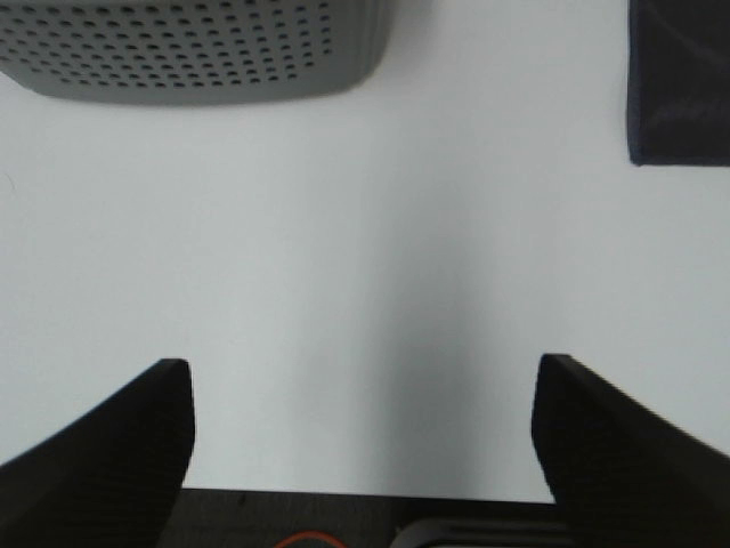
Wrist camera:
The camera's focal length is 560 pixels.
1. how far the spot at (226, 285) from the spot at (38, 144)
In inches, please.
Roughly 5.7 inches.
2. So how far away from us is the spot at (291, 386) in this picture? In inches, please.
Roughly 12.7 inches.
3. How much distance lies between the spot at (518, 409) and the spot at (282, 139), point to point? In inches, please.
Roughly 8.4 inches.
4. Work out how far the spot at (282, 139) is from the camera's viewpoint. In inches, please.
Roughly 13.8 inches.
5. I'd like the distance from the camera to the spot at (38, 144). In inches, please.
Roughly 13.7 inches.
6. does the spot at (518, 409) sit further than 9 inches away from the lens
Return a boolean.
True
